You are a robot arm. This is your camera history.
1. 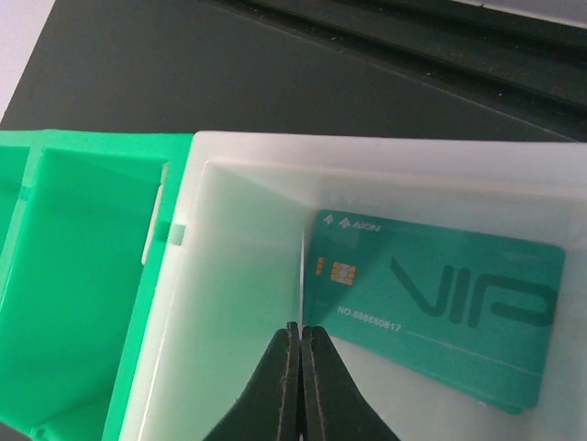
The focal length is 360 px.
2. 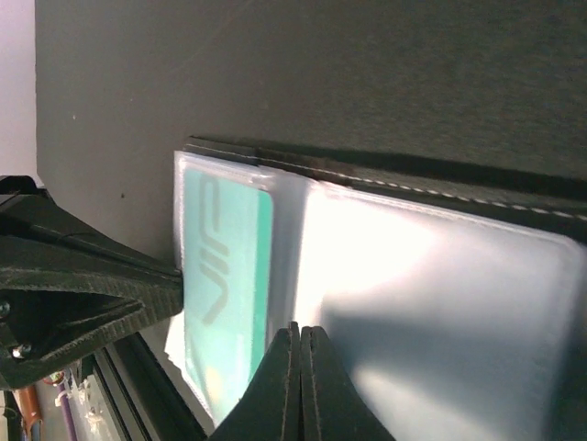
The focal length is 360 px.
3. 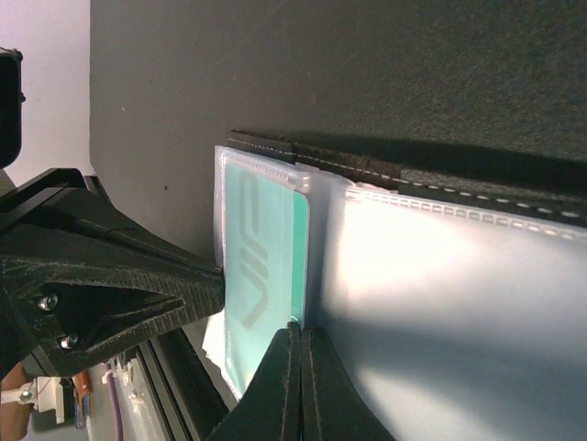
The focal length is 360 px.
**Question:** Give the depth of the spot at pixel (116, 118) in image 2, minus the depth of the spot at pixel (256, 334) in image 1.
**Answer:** 3.9 in

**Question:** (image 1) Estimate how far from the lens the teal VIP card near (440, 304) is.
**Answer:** Around 5.3 in

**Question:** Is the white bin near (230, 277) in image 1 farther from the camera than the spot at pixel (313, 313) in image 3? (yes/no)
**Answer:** Yes

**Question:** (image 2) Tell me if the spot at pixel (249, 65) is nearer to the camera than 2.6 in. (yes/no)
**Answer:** No

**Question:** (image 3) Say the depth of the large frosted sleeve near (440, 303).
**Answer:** Around 2.9 in

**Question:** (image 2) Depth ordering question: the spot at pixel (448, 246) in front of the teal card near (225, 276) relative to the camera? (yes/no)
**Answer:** Yes

